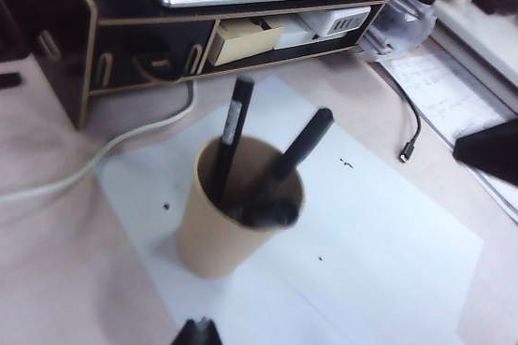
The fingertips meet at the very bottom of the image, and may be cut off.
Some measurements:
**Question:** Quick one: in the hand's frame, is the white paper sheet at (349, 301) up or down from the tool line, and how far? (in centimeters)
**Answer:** down by 18.8 centimeters

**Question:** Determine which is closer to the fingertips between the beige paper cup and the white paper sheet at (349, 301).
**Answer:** the beige paper cup

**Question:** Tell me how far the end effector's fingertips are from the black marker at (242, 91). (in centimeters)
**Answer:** roughly 18.7 centimeters

